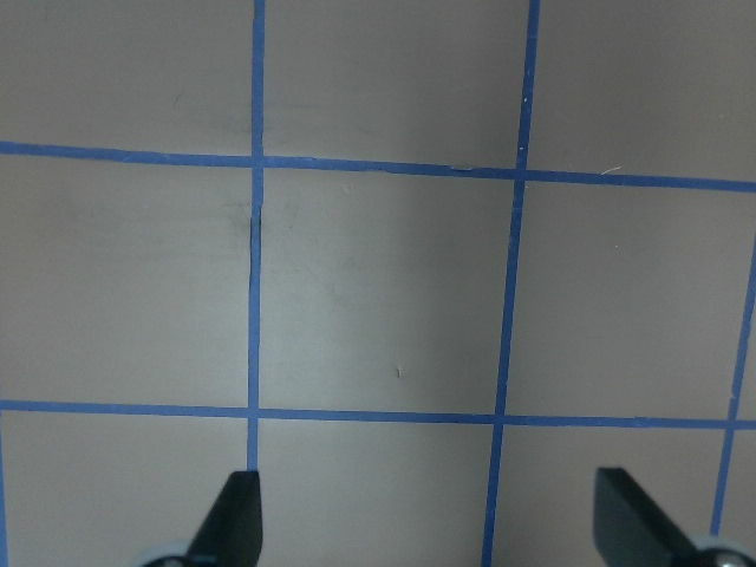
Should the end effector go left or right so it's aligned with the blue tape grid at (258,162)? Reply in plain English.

The blue tape grid at (258,162) is positioned to the gripper's left.

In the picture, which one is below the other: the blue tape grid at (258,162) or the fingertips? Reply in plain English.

The fingertips appear below the blue tape grid at (258,162) in the picture.

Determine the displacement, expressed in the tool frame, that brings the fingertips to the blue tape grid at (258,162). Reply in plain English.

The TCP reaches the blue tape grid at (258,162) after a tool-frame translation of 124 millimeters left, 132 millimeters up and 348 millimeters forward.

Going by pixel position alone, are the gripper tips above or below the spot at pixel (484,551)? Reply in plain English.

In the photo, the gripper tips are above the spot at pixel (484,551).

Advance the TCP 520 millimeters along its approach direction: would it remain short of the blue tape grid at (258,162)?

No

